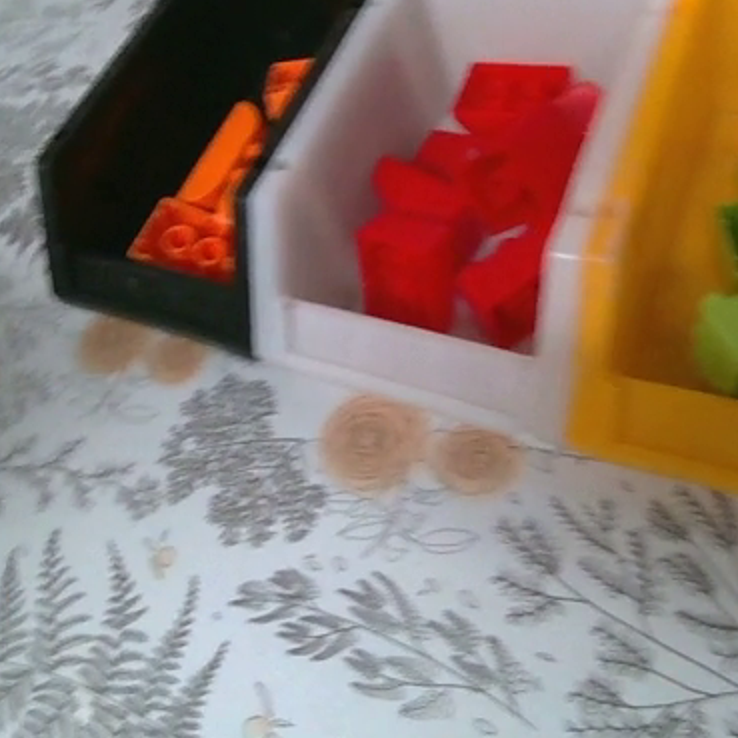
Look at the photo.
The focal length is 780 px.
Q: After a 0.093 m push forward along its pointing axis, is the end effector still shy of the containers near (x=319, y=263)?
A: yep
Q: Is the containers near (x=319, y=263) on the left or right of the gripper as seen in the photo?
A: left
